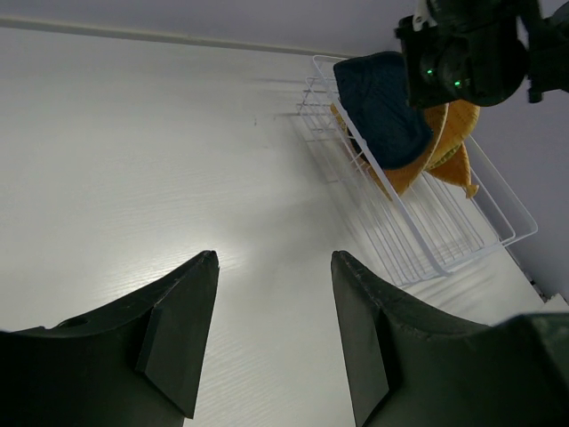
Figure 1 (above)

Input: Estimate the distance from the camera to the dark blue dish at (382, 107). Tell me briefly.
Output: Roughly 508 mm.
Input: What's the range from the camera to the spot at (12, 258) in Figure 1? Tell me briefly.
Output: Roughly 338 mm from the viewpoint.
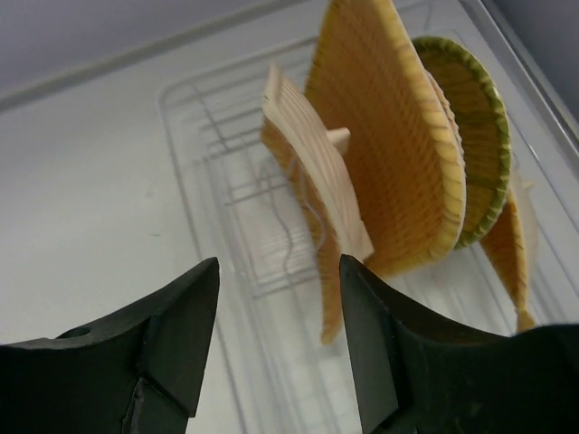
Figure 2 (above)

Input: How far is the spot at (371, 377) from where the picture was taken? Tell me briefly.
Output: 93 mm.
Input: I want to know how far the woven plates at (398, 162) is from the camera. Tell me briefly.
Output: Estimated at 252 mm.
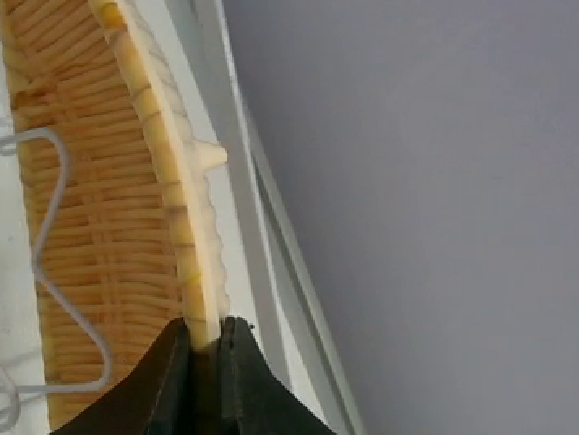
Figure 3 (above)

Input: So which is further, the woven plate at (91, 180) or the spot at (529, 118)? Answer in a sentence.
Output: The spot at (529, 118) is farther.
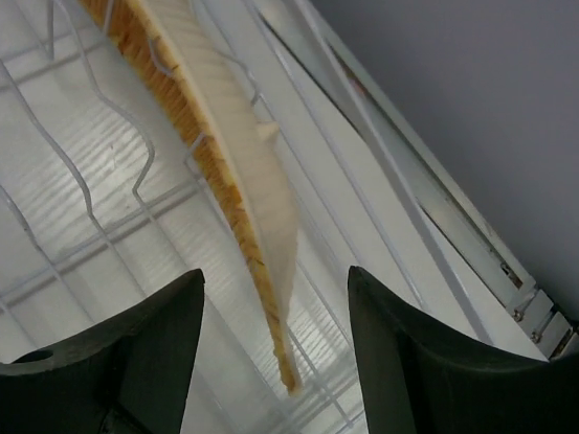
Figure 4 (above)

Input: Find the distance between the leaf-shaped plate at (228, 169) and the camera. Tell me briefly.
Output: Roughly 154 mm.
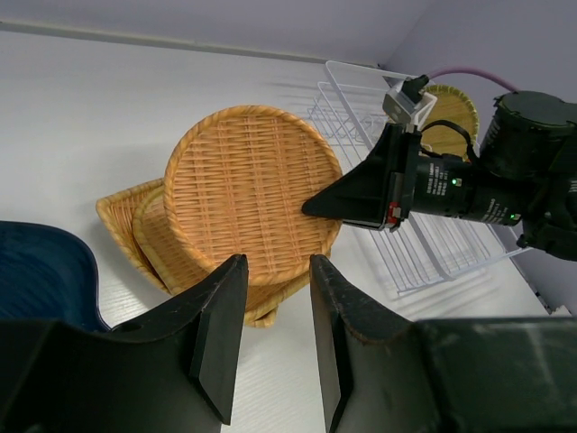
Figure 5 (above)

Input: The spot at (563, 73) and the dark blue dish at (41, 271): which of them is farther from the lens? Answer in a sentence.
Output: The spot at (563, 73) lies farther out.
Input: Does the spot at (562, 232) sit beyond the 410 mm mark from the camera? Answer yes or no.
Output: No
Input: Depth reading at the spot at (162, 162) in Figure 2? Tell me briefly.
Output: Maybe 431 mm.
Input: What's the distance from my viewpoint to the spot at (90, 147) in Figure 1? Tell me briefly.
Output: Close to 436 mm.
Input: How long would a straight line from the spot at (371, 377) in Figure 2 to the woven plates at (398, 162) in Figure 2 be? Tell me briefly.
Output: Around 187 mm.
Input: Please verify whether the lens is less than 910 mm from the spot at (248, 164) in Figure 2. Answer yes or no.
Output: Yes
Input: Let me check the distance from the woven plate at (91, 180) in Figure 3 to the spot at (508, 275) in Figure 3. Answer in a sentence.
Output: That's roughly 272 mm.
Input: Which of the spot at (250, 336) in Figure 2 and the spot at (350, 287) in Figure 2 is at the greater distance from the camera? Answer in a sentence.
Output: The spot at (250, 336) in Figure 2 is the more distant one.
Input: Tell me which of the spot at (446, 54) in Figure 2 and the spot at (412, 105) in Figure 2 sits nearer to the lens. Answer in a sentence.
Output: It looks like the spot at (412, 105) in Figure 2 is nearer.
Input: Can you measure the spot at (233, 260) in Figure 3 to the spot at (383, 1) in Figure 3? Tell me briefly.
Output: About 162 mm.
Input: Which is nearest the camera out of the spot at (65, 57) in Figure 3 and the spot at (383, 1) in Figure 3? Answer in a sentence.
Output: Pretty sure it's the spot at (65, 57) in Figure 3.
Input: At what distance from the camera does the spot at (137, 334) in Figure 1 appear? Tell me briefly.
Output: Depth: 71 mm.
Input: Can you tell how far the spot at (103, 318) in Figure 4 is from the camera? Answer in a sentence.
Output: Its depth is about 254 mm.
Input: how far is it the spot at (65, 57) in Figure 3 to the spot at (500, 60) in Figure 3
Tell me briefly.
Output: Close to 232 mm.
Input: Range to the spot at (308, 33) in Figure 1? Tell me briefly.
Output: 798 mm, roughly.
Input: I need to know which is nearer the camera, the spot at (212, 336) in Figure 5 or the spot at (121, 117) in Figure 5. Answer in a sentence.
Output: The spot at (212, 336) in Figure 5 is nearer the lens.
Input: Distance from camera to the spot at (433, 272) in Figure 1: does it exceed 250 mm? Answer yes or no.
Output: Yes
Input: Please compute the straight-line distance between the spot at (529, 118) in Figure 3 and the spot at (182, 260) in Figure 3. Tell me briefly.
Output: Just about 256 mm.
